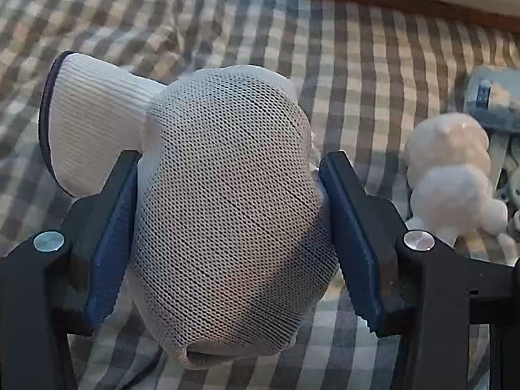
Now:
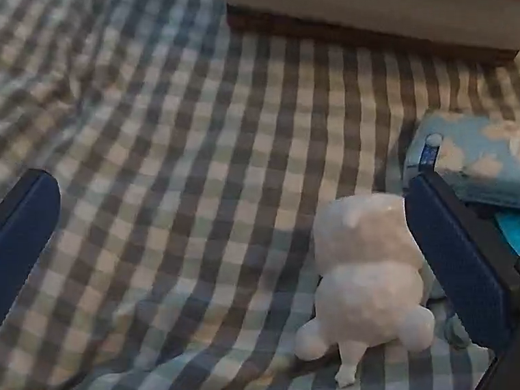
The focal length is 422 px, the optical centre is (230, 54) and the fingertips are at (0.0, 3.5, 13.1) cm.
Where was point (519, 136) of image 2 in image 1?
out of view
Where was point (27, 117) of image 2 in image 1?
[148, 63]
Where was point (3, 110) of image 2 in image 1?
[122, 57]
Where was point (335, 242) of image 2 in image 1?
[429, 151]
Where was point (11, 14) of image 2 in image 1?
out of view
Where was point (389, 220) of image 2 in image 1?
[468, 132]
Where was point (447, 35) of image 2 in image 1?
[488, 6]
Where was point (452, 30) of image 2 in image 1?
[491, 1]
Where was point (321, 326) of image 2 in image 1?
[422, 219]
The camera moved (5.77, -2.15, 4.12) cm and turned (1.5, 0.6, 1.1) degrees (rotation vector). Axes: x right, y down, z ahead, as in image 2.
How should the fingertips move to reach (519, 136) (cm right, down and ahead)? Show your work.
In image 1: out of view, so can't triangulate
Estimated depth ~ 17.8 cm
Right of the camera ~ 15.0 cm
Down from the camera ~ 4.2 cm
Offset = (right, down, depth) - fingertips = (15.0, 4.2, 17.8) - (0.0, 3.5, 13.1) = (15.0, 0.7, 4.7) cm
If I closed now, would that point be between the fingertips? no
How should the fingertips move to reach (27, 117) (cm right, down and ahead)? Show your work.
In image 1: (148, 63)
Lens distortion: too large to triangulate
Estimated depth ~ 20.8 cm
Right of the camera ~ -11.0 cm
Down from the camera ~ 3.4 cm
Offset = (right, down, depth) - fingertips = (-11.0, 3.4, 20.8) - (0.0, 3.5, 13.1) = (-11.0, -0.1, 7.7) cm
If I closed now, would that point be between the fingertips? no
